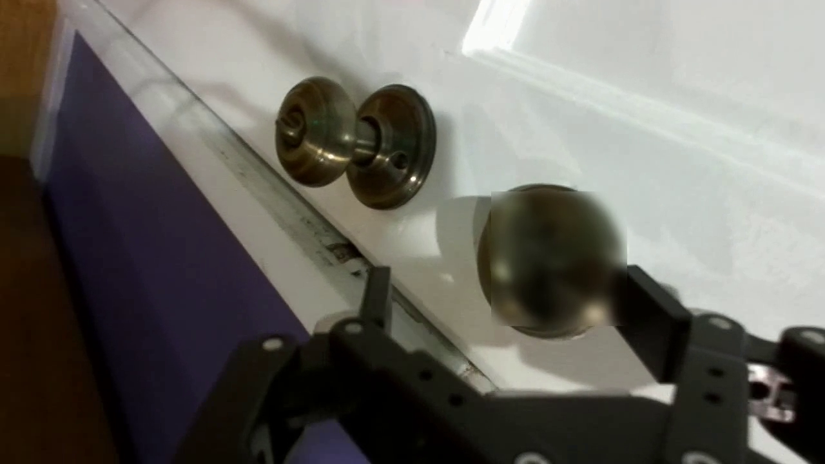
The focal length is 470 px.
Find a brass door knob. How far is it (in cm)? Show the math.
Location: (374, 142)
Edge pixels: (275, 135), (434, 151)
Apparent span = √((434 - 275)² + (151 - 135)²) = 160 px
Real span ≈ 7.7 cm
Depth = focal length · real span / apparent span = 470 · 7.7 / 160 = 22.6 cm
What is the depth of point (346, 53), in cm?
29.2
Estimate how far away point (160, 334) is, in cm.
45.9
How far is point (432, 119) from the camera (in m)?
0.239
